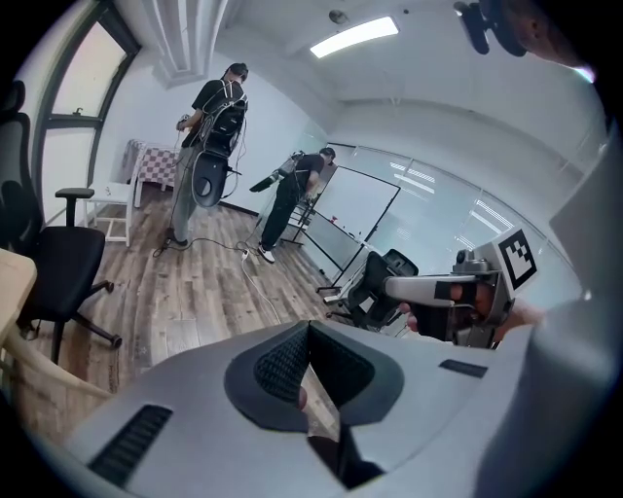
What is the depth value of point <179, 238>? Answer in a sentence.
=> The camera's distance to point <179, 238> comes out to 1.20 m.
How far back from the lens is point <429, 231>? Answer in a sentence.
=> The camera sees point <429, 231> at a depth of 1.58 m.
In this picture, how far from the camera is point <411, 266>? Answer in a sentence.
=> The z-distance from the camera to point <411, 266> is 0.97 m.
Distance from point <201, 224> to point <411, 266>? Answer in a sentence.
=> The actual distance between point <411, 266> and point <201, 224> is close to 2.43 m.
what is distance of point <236, 195> to the camera
Answer in a sentence.
=> Point <236, 195> is at a depth of 2.67 m.
I want to know how far point <222, 243> is from the camera. Answer in a sentence.
=> Point <222, 243> has a depth from the camera of 1.69 m.
